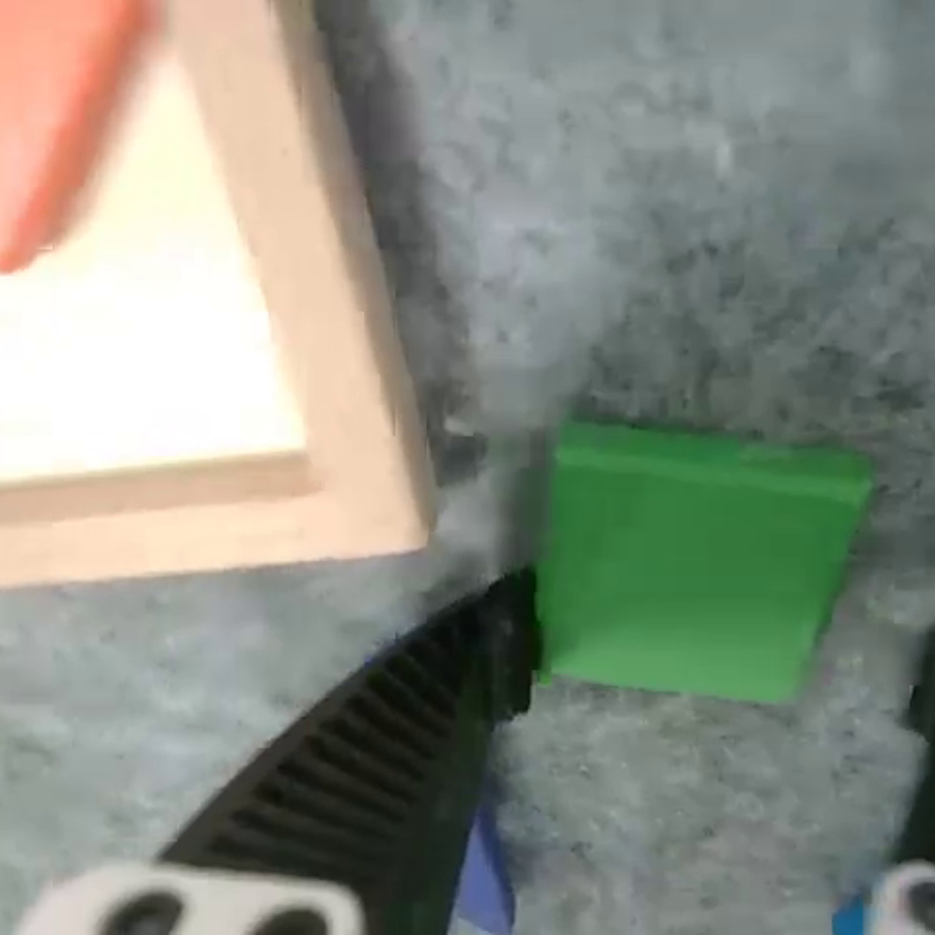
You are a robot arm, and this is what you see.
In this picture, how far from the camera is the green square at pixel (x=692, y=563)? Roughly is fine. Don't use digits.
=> ten centimetres
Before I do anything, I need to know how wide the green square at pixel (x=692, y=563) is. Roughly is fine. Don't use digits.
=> three centimetres
